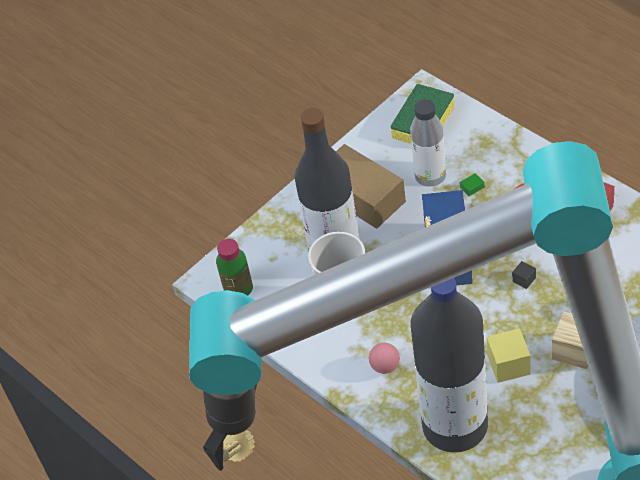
**Can you see whether the box at pixel (372,187) or pixel (458,322) is farther from the camera?**
The box at pixel (372,187).

**Can you see whether the bottle at pixel (427,145) or pixel (635,386) is farther from the camera?**
The bottle at pixel (427,145).

**Can you see whether the ball at pixel (384,358) or pixel (536,3) is farther from the camera?**
Pixel (536,3).

**Can you see whether pixel (363,479) or pixel (484,407) is farther from the camera?**
Pixel (363,479).

